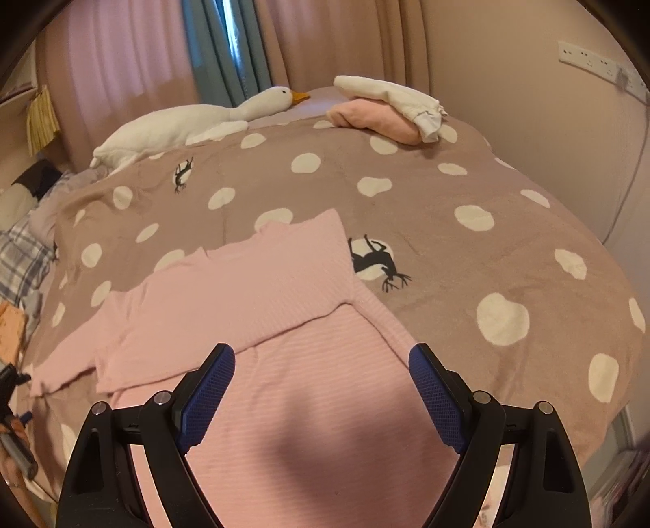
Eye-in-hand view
| the spot at (414, 174) camera depth | 45.1 centimeters |
| the spot at (297, 399)/the spot at (358, 312) farther from lens | the spot at (358, 312) |
| measured depth of the spot at (194, 386) | 7.6 centimeters |
| the spot at (144, 341) distance to camera | 26.6 centimeters |
| the spot at (245, 187) camera range | 50.5 centimeters |
| true distance the spot at (297, 399) to the spot at (358, 312) | 10.7 centimeters |
| measured distance the spot at (348, 361) to the spot at (194, 386) | 16.9 centimeters |
